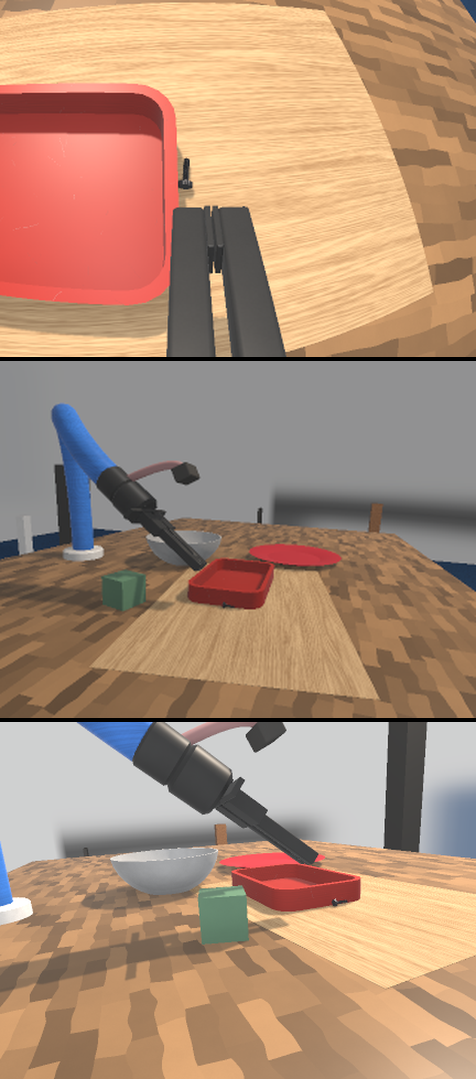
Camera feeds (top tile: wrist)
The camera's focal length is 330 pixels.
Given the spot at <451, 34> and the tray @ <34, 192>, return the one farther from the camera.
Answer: My answer is the spot at <451, 34>.
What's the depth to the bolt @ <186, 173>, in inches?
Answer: That's 8.0 in.
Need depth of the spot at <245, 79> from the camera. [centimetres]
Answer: Close to 25.2 cm.
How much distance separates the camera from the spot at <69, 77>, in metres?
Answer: Looks like 0.213 m.
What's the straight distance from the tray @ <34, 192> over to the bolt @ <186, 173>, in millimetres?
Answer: Approximately 99 mm.
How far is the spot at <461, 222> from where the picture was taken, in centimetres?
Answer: Close to 25.9 cm.
